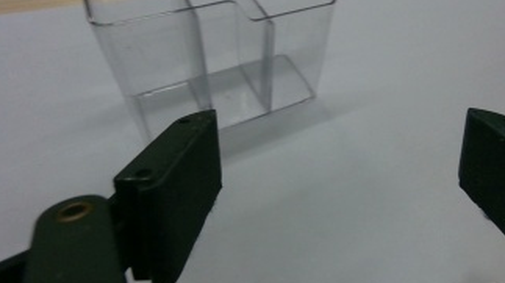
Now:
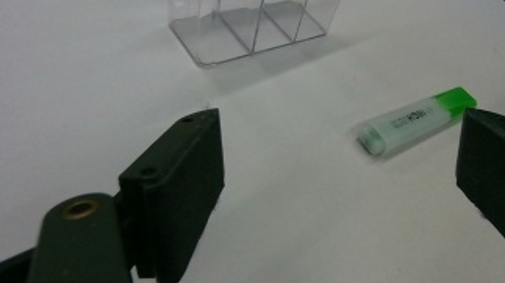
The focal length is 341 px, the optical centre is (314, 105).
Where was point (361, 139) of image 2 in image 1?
out of view
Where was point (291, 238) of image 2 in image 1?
[464, 224]
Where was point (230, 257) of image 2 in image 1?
[417, 229]
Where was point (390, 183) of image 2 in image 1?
out of view
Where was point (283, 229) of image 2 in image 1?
[457, 215]
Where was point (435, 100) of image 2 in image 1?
out of view
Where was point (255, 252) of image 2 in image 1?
[436, 229]
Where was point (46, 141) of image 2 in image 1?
[279, 125]
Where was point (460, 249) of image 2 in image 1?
out of view
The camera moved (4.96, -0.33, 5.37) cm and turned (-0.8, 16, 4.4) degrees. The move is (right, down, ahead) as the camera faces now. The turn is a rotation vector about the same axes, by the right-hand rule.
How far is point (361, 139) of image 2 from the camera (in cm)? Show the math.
Match in image 1: out of view, so can't triangulate
Estimated depth ≈ 23.2 cm
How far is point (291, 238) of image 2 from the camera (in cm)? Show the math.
Match in image 1: (464, 224)
Lens distortion: small
Without the rotation = (464, 224) rotated by (0.8, -16, -4.4) degrees = (368, 202)
Parallax in x = 368 - 291 = 77 px
Pixels from centre = 368 - 314 = 54 px
Depth = (focal length × move right - pixels from centre × move ahead) / parallax = (341 × 4.96 - 54 × 5.37) / 77 = (1691.36 - 289.98) / 77 = 1401.38 / 77 = 18.2 cm
